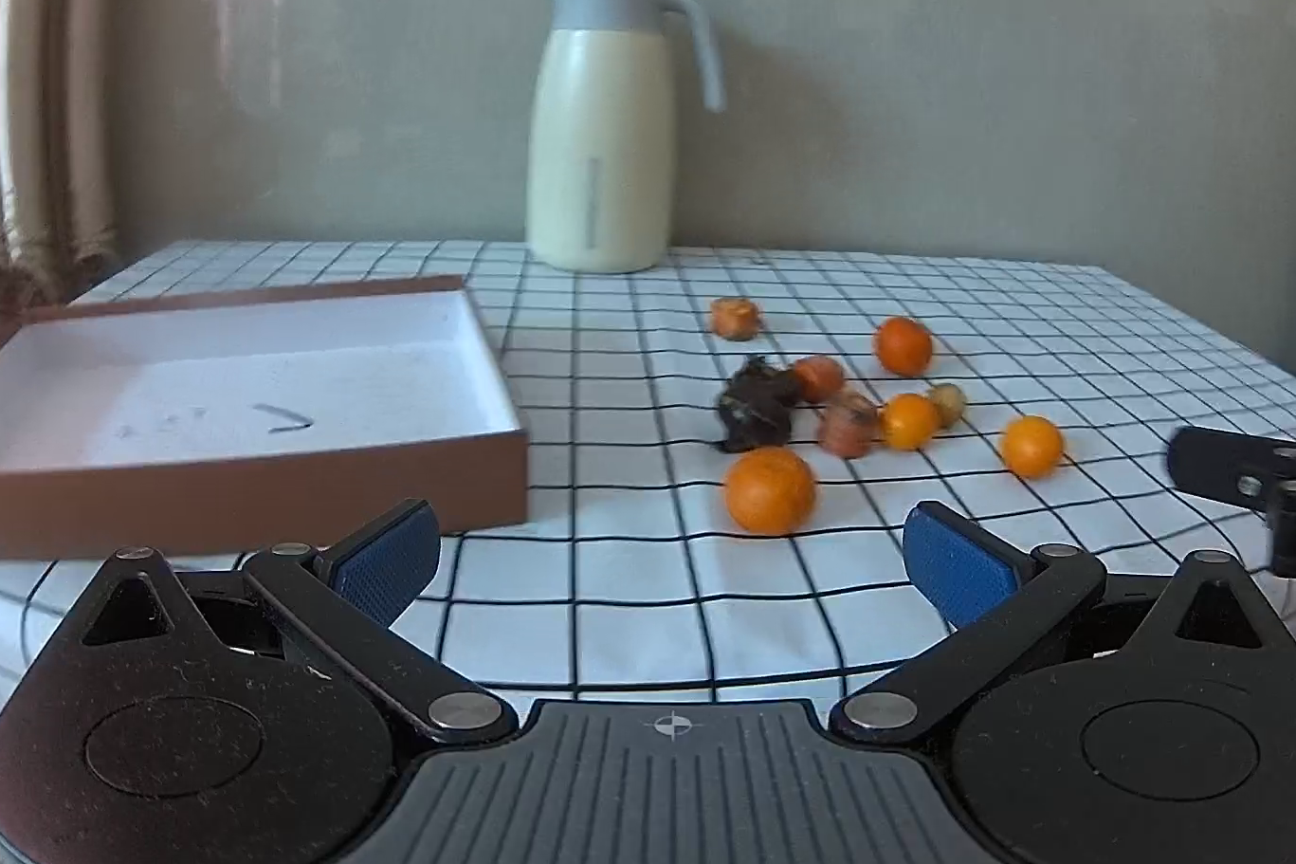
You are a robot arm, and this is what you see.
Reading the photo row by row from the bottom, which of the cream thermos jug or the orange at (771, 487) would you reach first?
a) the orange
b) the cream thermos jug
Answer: a) the orange
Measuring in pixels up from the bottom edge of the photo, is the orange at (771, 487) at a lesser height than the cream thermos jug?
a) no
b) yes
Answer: b) yes
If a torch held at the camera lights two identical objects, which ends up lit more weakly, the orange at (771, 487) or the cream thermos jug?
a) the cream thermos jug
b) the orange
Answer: a) the cream thermos jug
